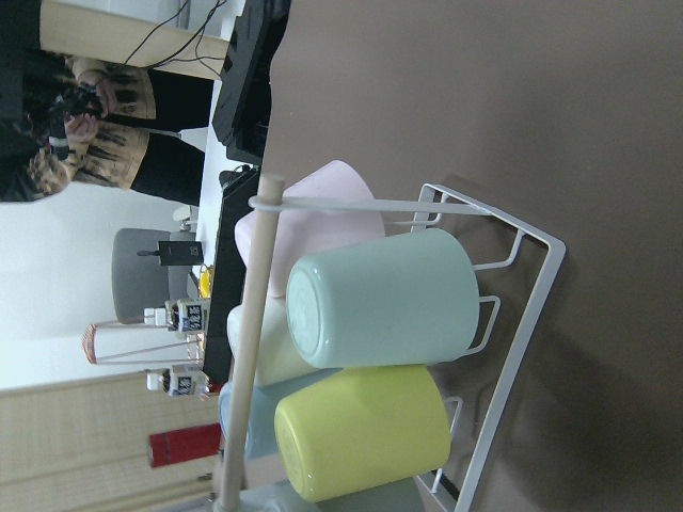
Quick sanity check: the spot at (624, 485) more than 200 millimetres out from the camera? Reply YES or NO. YES.
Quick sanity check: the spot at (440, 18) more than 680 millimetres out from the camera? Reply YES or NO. NO.
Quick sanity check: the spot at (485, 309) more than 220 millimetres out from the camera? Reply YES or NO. YES.
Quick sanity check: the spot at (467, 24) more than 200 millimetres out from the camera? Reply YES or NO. YES.
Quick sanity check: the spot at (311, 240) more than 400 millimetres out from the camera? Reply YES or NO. NO.
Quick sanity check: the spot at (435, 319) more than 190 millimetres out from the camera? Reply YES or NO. YES.
